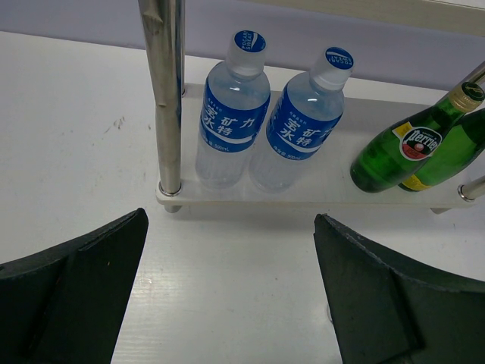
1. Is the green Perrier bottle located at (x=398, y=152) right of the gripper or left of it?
right
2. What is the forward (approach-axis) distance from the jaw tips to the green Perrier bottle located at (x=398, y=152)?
around 17.6 centimetres
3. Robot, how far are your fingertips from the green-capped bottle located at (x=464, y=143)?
around 34.7 centimetres
